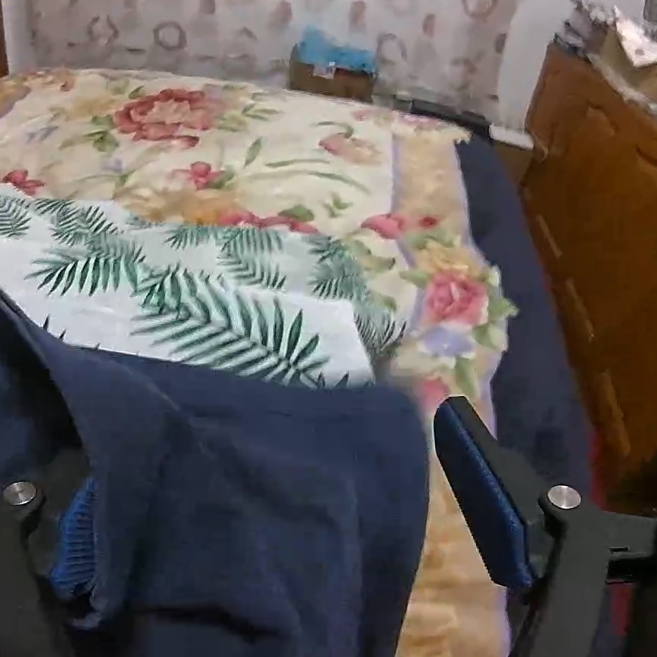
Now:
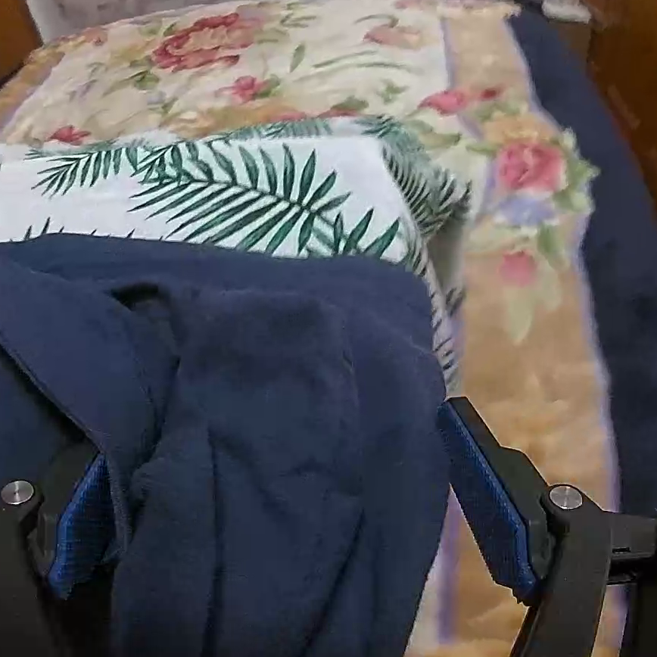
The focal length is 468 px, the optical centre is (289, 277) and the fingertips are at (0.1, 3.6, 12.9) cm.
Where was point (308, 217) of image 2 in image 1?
[294, 373]
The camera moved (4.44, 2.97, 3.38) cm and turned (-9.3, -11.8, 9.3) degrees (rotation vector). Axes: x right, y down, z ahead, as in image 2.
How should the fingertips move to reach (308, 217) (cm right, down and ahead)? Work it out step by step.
Same point in image 1: (294, 373)
Lens distortion: small
Corrected for the turn = (294, 373) rotated by (9.3, 11.8, -9.3) degrees = (400, 287)
Disparity in x = 400 - 308 = 92 px
Pixels from centre = 400 - 289 = 111 px
Depth = (focal length × move right - pixels from centre × move ahead) / disparity = (468 × 4.44 - 111 × 3.38) / 92 = (2077.92 - 375.18) / 92 = 1702.74 / 92 = 18.5 cm
Right of the camera = (x - centre x) × depth / focal length = (308 - 289) × 18.5 / 468 = 0.8 cm
Down from the camera = (y - centre y) × depth / focal length = (217 - 277) × 18.5 / 468 = -2.4 cm
Offset = (right, down, depth) - fingertips = (0.8, -2.4, 18.5) - (0.1, 3.6, 12.9) = (0.7, -6.0, 5.6) cm
Between the fingers? no
